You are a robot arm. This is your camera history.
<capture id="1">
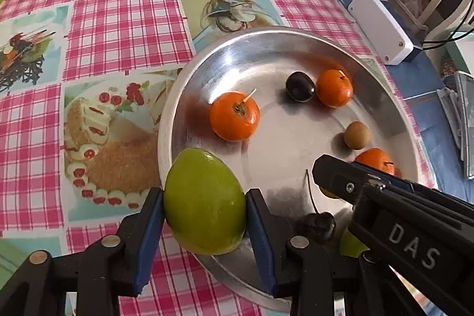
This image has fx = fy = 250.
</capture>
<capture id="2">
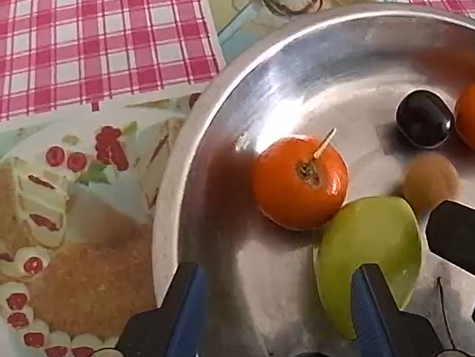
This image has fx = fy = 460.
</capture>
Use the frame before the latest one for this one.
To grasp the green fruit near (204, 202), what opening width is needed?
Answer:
I'd put it at 0.036 m.
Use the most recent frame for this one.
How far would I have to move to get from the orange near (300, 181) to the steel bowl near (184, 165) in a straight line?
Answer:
Around 0.041 m, point to point.
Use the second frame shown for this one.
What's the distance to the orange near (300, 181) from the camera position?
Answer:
The camera is 0.161 m from the orange near (300, 181).
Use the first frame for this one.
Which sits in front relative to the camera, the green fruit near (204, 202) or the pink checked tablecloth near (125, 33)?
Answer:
The green fruit is the nearer one.
